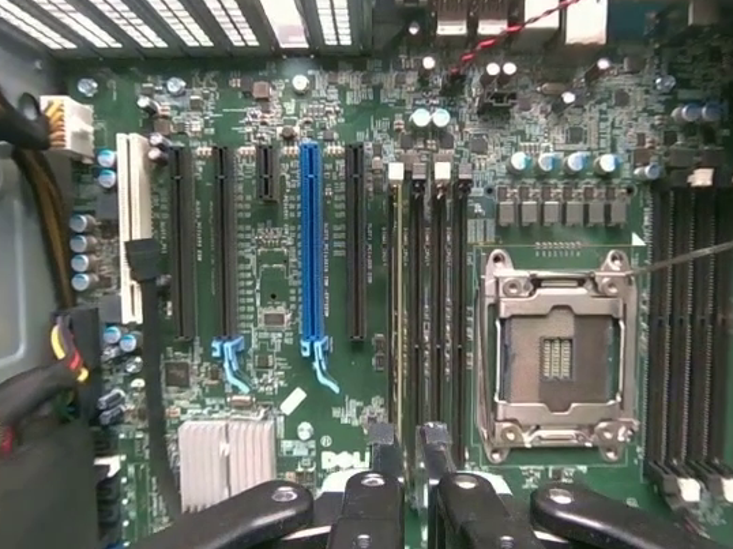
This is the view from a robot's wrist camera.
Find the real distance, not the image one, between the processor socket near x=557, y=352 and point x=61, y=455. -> about 22.0 centimetres
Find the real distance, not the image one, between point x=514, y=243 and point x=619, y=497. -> about 13.6 centimetres
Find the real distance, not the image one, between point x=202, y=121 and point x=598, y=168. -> about 18.6 centimetres
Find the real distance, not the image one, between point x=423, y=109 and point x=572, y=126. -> about 7.1 centimetres
